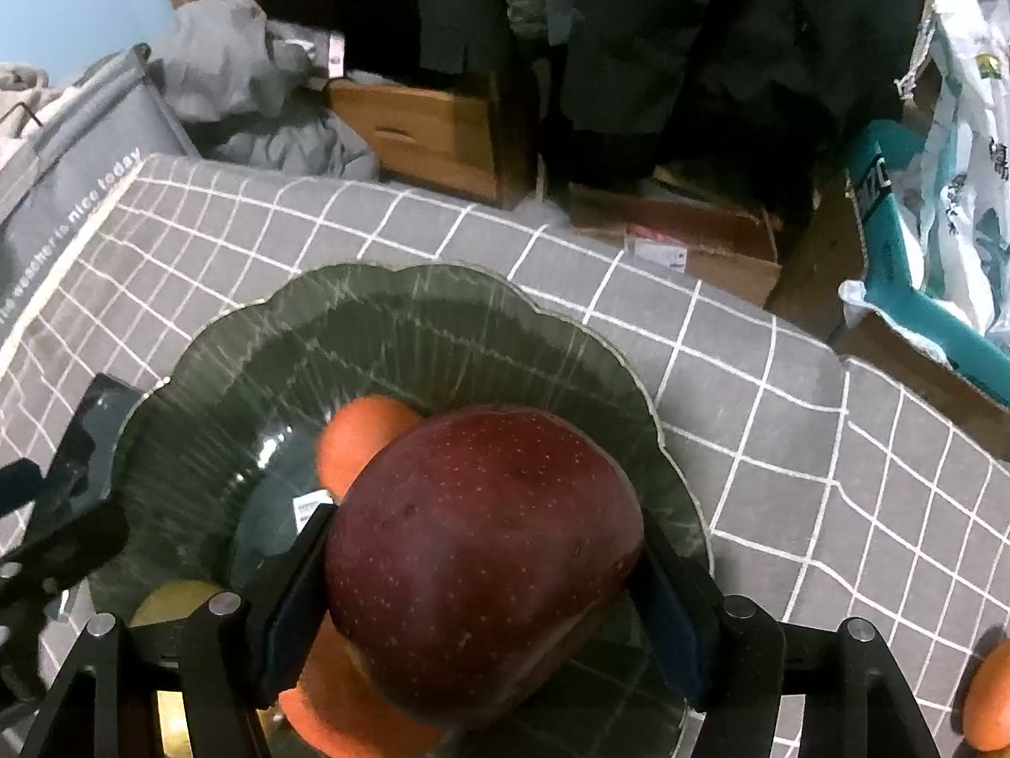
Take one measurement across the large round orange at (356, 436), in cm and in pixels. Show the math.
Actual span ≈ 4.2 cm
Edges: (318, 475), (394, 399)
Span in pixels = √((394 − 318)² + (475 − 399)²) = 107 px
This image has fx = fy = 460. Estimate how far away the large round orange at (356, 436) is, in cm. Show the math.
Distance from the camera = focal length × actual span ÷ span in pixels = 460 × 4.2 ÷ 107 = 18.1 cm
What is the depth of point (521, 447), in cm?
8.6
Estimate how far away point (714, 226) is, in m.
0.520
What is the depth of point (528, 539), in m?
0.073
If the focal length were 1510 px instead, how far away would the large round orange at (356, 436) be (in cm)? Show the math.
Distance from the camera = focal length × actual span ÷ span in pixels = 1510 × 4.2 ÷ 107 = 59.3 cm
